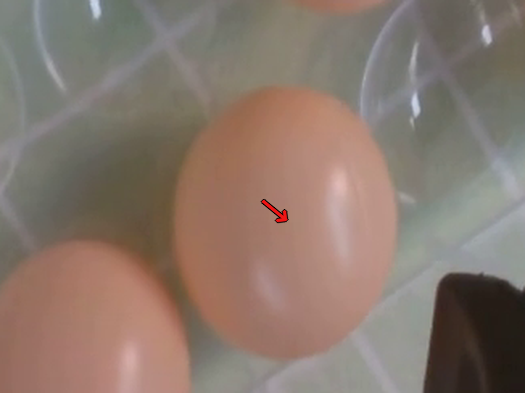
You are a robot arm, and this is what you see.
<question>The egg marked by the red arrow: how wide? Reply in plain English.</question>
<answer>The estimated width of the egg marked by the red arrow is 1.6 in.</answer>
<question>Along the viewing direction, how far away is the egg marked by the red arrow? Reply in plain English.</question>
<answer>The estimated depth of the egg marked by the red arrow from the camera is 6.7 in.</answer>
